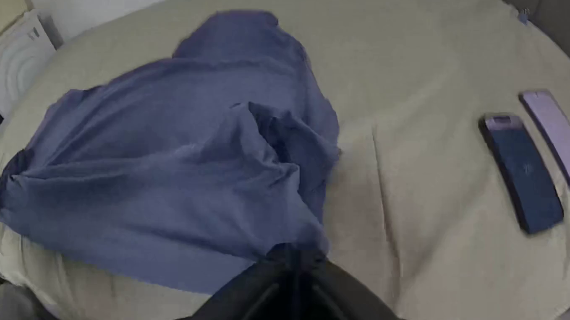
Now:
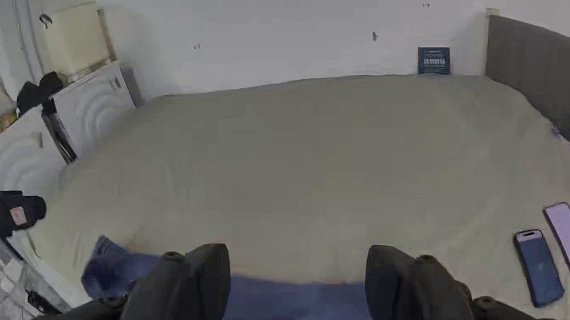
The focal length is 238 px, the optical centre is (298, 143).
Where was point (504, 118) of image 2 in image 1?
out of view
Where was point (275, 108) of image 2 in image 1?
[181, 10]
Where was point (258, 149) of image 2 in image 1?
[146, 49]
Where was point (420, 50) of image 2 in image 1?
out of view
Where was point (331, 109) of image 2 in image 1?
out of view
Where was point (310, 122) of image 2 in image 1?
[212, 13]
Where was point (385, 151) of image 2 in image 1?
[292, 24]
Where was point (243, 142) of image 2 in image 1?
[134, 47]
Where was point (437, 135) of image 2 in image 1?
[366, 7]
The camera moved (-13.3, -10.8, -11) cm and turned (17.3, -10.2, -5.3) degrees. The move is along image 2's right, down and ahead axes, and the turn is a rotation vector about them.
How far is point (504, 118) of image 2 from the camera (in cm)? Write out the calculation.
Same point in image 1: out of view, so can't triangulate
Estimated depth ≈ 55.5 cm
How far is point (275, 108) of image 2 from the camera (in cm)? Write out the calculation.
Same point in image 1: (181, 10)
Lens distortion: too large to triangulate
Estimated depth ≈ 90.9 cm
